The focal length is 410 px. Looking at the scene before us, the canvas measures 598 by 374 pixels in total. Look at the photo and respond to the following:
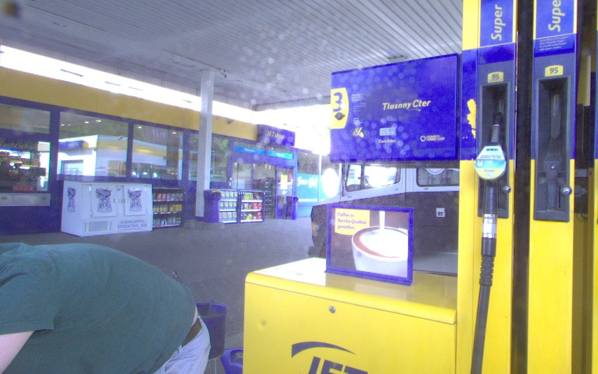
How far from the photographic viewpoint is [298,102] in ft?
53.6

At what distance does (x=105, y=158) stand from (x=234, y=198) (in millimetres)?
5641

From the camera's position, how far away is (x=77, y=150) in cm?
1097

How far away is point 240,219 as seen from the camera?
563 inches

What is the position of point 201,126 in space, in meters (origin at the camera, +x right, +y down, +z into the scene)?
(-2.95, -1.78, 12.74)

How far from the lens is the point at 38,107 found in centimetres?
974

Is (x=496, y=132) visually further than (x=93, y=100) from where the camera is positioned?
No

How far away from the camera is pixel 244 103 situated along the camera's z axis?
56.4 ft

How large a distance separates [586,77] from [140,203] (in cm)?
1084

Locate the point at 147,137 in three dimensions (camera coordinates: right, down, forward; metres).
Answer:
(-5.67, -1.80, 15.85)

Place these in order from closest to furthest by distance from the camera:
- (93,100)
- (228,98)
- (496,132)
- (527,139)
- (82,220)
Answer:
(527,139), (496,132), (82,220), (93,100), (228,98)

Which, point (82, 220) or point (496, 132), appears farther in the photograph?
point (82, 220)

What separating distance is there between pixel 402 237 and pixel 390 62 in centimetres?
453

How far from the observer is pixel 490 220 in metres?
4.89

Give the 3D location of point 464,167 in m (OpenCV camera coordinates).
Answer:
(0.48, -0.05, 1.18)

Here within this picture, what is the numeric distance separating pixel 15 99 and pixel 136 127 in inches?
146

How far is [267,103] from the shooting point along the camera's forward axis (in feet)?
56.4

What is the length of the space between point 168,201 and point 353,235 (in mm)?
8071

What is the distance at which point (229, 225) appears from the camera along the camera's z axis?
532 inches

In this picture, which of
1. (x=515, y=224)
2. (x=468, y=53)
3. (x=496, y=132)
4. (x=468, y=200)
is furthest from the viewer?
(x=515, y=224)

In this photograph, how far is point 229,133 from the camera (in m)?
14.4

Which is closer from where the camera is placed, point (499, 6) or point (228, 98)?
point (499, 6)

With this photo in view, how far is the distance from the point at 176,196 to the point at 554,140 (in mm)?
11876
